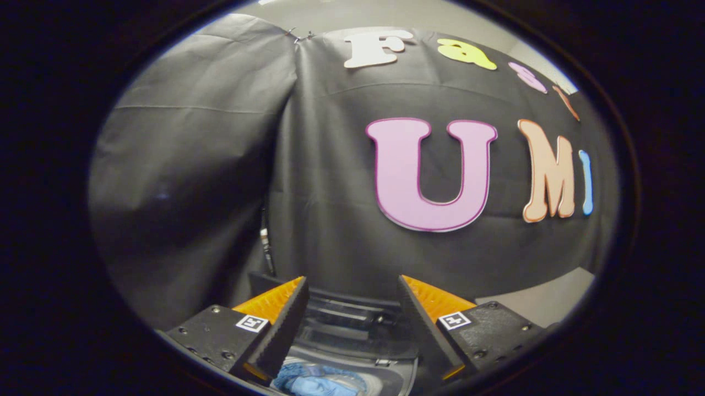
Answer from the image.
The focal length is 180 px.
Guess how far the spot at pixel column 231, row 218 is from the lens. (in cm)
34.2 cm.

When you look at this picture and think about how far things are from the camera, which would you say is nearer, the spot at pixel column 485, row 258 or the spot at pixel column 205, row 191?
The spot at pixel column 205, row 191.

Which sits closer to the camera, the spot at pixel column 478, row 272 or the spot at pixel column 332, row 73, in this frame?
The spot at pixel column 478, row 272.

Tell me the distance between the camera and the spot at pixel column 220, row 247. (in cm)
31.0 cm.

